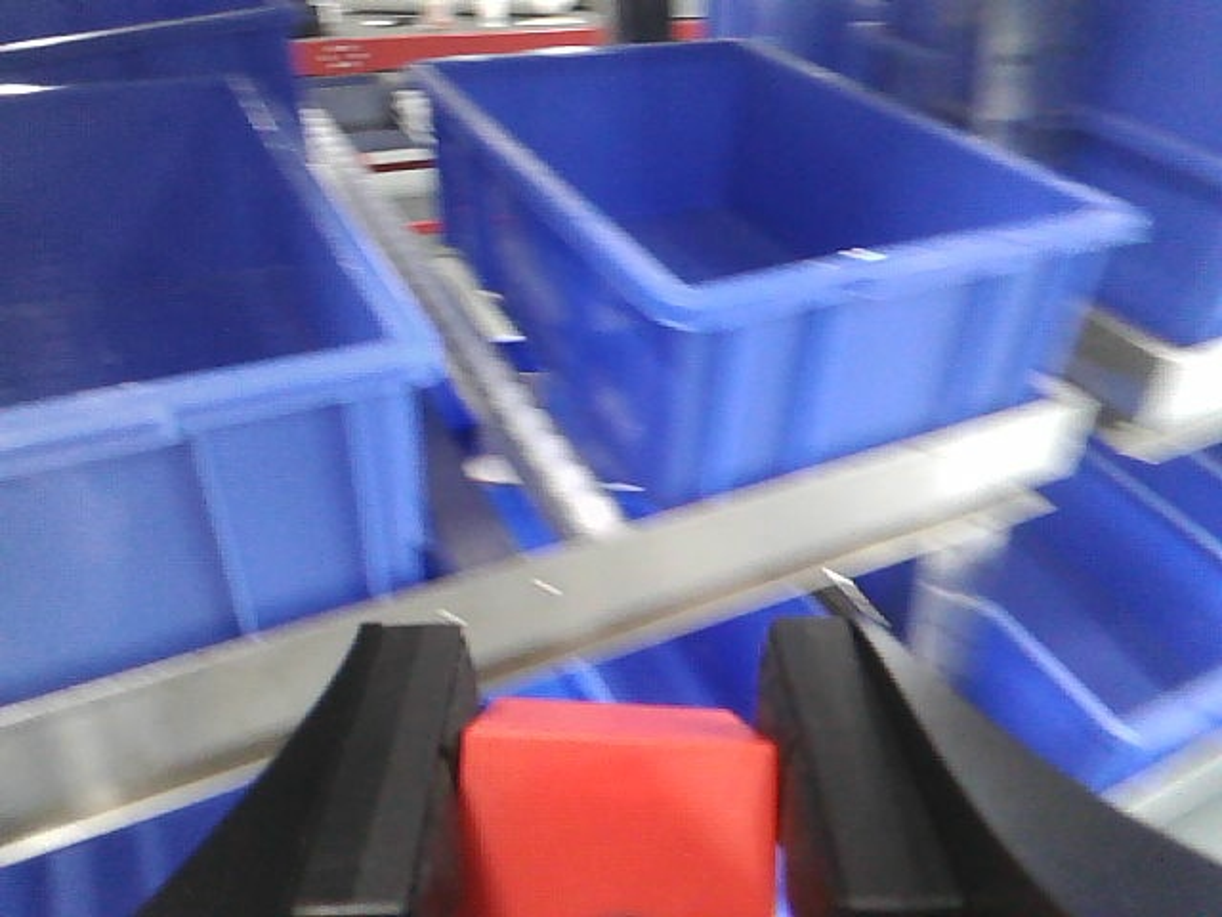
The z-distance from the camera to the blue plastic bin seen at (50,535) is 41.9 cm.
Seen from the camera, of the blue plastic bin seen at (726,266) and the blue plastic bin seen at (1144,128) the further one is the blue plastic bin seen at (726,266).
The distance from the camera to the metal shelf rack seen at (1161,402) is 73.3 cm.
